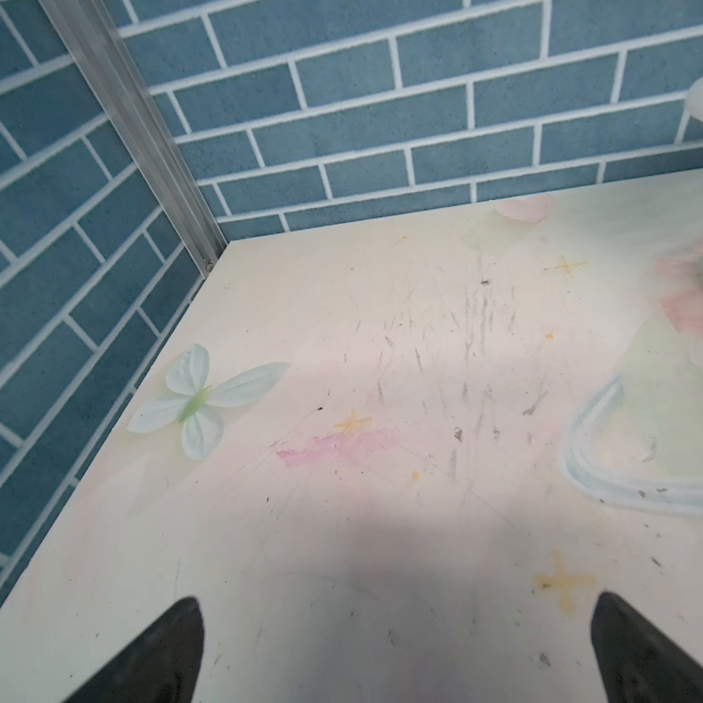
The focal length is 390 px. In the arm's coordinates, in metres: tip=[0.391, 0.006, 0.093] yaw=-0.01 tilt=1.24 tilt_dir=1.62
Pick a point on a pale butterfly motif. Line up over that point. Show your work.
Pale butterfly motif: pixel (184, 406)
Going straight down, the gripper lands at: (432, 672)
Error right in the picture ≈ -0.172 m
Error up in the picture ≈ 0.155 m
Picture right, in the arm's axes = (cos(yaw), sin(yaw)) = (cos(-0.01), sin(-0.01)) = (1.000, -0.010)
Picture up, in the arm's axes = (-sin(yaw), cos(yaw)) = (0.010, 1.000)
Move = error right * picture right + error up * picture up = -0.172 * (1.000, -0.010) + 0.155 * (0.010, 1.000) = (-0.170, 0.157) m
Goal = tip + move = (0.391, 0.006) + (-0.170, 0.157) = (0.221, 0.163) m
Length of the move = sqrt((-0.170)^2 + 0.157^2) = 0.231 m
Lined up already (within 0.02 m)? 0.231 >= 0.02, so no
